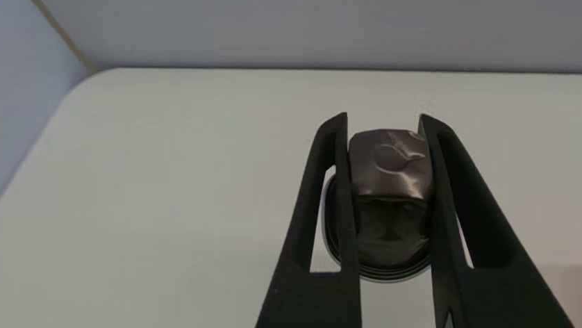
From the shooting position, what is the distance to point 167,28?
250 mm

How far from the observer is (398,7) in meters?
0.209

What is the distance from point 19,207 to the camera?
0.245m

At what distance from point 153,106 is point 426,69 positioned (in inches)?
6.13

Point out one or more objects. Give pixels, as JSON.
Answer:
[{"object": "coffee capsule", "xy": [389, 171]}]

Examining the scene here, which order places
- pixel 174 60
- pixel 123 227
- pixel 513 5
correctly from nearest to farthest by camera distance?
pixel 513 5 → pixel 123 227 → pixel 174 60

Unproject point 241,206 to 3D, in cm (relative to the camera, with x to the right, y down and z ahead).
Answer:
(-2.2, 2.0, 21.8)

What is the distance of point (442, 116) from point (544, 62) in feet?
0.208

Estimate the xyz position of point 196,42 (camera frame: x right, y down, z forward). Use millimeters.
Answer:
(-51, -67, 255)

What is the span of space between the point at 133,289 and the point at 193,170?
6.2 centimetres

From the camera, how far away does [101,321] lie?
0.201 meters

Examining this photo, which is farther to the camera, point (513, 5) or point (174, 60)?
point (174, 60)

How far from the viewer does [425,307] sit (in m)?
0.171

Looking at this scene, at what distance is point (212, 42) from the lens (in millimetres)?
253

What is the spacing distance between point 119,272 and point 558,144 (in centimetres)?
21.1

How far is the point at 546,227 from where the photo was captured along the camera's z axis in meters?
0.178

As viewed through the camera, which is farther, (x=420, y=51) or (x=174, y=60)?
(x=174, y=60)

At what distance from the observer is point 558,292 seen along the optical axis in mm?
163
